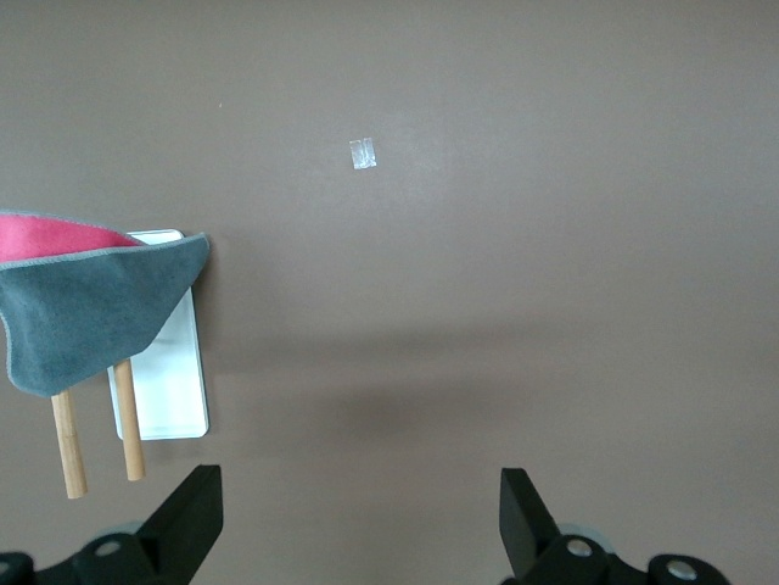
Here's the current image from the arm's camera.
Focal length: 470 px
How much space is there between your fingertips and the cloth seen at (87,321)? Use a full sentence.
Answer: The Euclidean distance from the gripper fingertips to the cloth seen at (87,321) is 33.3cm.
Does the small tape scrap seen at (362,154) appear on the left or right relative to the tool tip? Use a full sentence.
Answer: To grasp the small tape scrap seen at (362,154), the jaws have to slide left.
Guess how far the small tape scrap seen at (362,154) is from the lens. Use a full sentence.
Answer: By my estimate, the small tape scrap seen at (362,154) is 50.8cm from the camera.
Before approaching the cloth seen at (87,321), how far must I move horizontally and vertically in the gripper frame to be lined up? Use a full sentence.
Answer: To center the cloth seen at (87,321) on the tool axis, the gripper moves 24.4cm left and 2.3cm up.
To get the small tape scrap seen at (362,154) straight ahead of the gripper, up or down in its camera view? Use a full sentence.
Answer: For the fingers to point right at the small tape scrap seen at (362,154), the wrist-cam view says move up.
